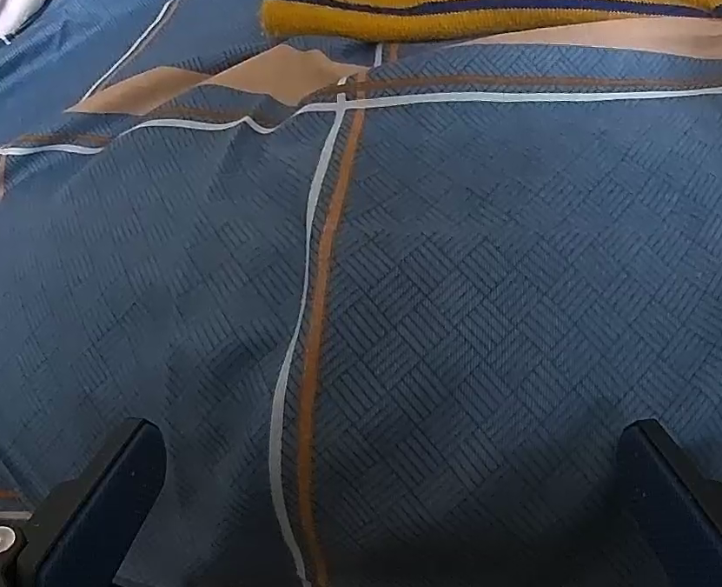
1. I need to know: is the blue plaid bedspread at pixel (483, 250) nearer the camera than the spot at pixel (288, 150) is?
Yep.
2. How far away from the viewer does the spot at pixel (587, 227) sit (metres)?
0.139
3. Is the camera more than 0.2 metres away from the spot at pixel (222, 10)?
Yep.
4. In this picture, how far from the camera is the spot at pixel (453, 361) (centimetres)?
13.0
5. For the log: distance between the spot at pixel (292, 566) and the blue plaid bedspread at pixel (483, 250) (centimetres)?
10.6
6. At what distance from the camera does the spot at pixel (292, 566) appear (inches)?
5.5
